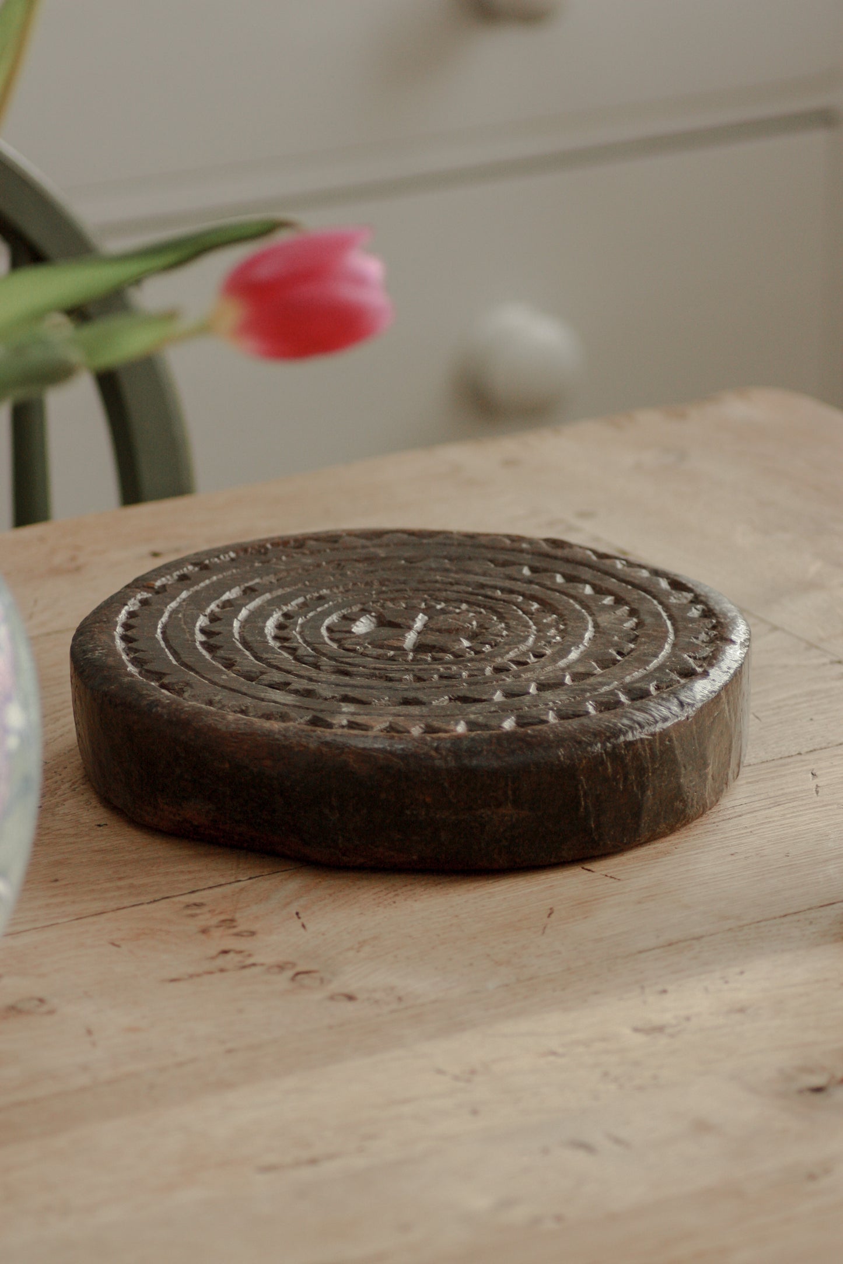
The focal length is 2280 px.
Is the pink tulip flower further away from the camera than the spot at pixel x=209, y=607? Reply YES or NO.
NO
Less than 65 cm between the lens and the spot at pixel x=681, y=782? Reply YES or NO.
NO
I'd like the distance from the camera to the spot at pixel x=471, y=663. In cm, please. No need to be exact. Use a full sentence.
The spot at pixel x=471, y=663 is at a depth of 87 cm.
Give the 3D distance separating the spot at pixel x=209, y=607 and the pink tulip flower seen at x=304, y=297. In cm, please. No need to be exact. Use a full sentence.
In the real scene, the spot at pixel x=209, y=607 and the pink tulip flower seen at x=304, y=297 are separated by 32 cm, point to point.
